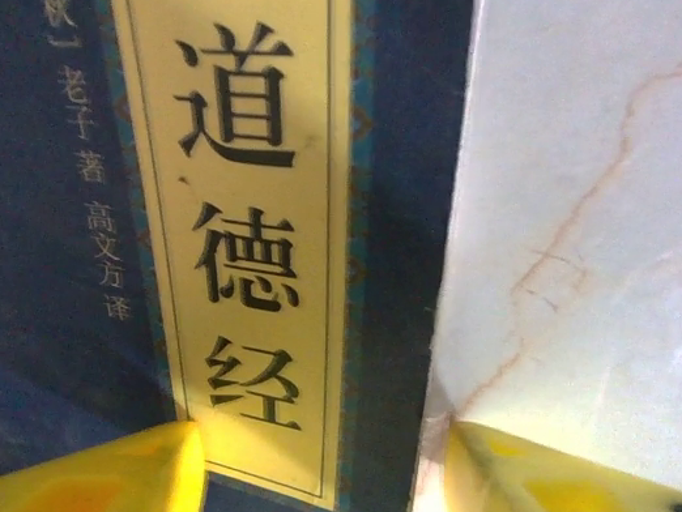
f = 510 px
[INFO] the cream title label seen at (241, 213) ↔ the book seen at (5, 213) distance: 4.3 centimetres
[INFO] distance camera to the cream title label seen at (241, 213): 7.5 centimetres
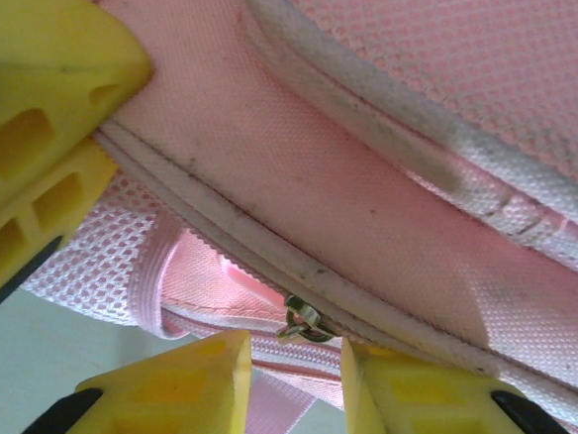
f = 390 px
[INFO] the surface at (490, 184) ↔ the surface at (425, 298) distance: 2.3 centimetres
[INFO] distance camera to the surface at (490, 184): 6.5 centimetres
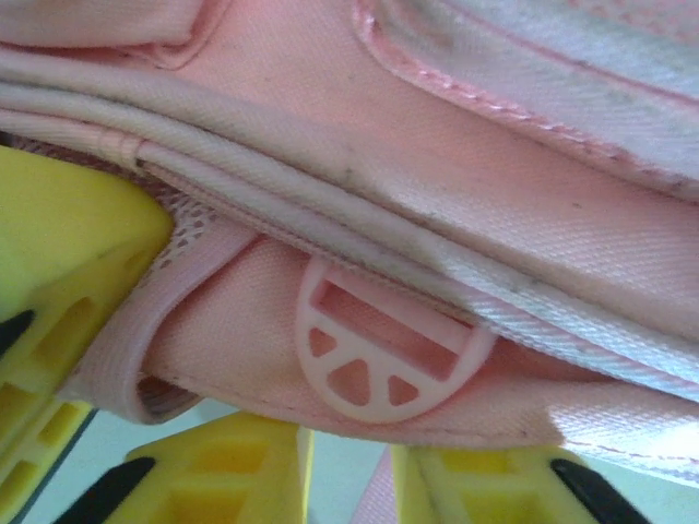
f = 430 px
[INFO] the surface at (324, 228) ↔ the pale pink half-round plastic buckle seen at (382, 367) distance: 2.2 centimetres
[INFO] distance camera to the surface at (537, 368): 6.7 centimetres
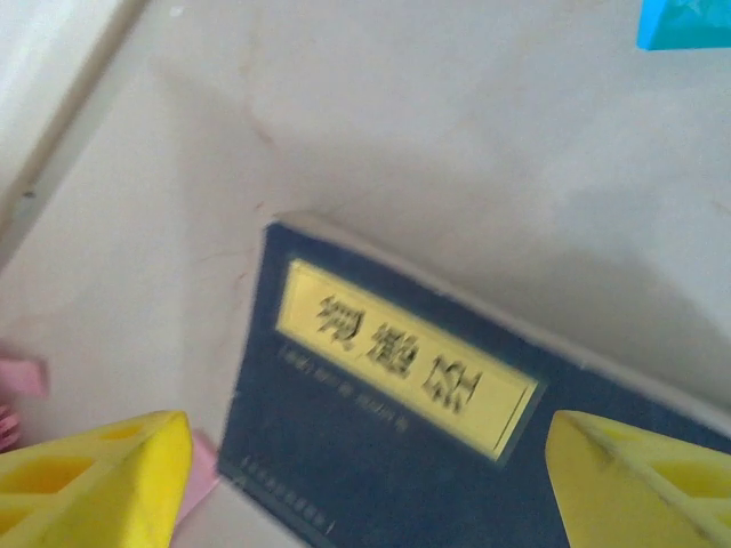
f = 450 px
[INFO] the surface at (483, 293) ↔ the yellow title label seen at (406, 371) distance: 3.7 centimetres
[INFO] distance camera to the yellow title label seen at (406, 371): 14.9 centimetres
